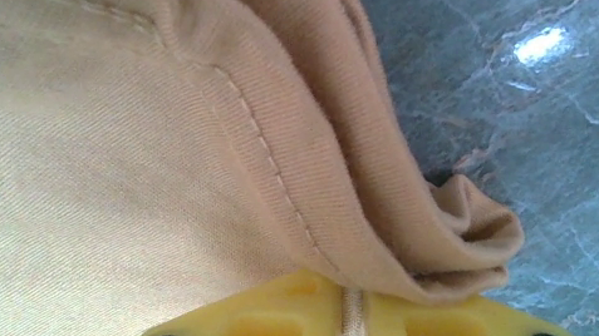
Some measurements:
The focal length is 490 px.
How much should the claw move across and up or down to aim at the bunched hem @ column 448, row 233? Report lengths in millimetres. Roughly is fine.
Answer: right 14 mm, up 23 mm
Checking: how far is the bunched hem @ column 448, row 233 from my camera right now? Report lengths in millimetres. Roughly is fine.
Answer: about 72 mm
